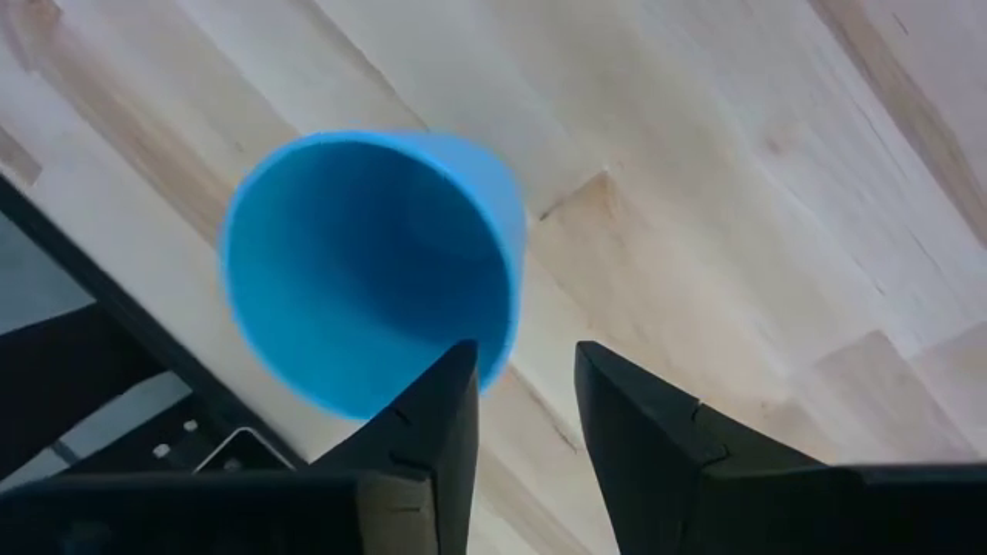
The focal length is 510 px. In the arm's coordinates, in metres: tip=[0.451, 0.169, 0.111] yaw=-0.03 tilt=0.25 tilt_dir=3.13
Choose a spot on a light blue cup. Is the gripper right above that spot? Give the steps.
Light blue cup: pixel (372, 248)
Going straight down, the gripper lands at: (582, 227)
Gap right in the picture ≈ -0.076 m
Gap up in the picture ≈ -0.003 m
Picture right, in the arm's axes = (cos(yaw), sin(yaw)) = (cos(-0.03), sin(-0.03)) = (1.000, -0.030)
Picture up, in the arm's axes = (-sin(yaw), cos(yaw)) = (0.030, 1.000)
Move = gap right × picture right + gap up × picture up = -0.076 × (1.000, -0.030) + (-0.003) × (0.030, 1.000) = (-0.076, -0.001) m
New position = tip + move = (0.451, 0.169) + (-0.076, -0.001) = (0.375, 0.168) m
Distance to move = √((-0.076)² + (-0.001)²) = 0.076 m
Lined up (within 0.02 m)? 0.076 ≥ 0.02, so no
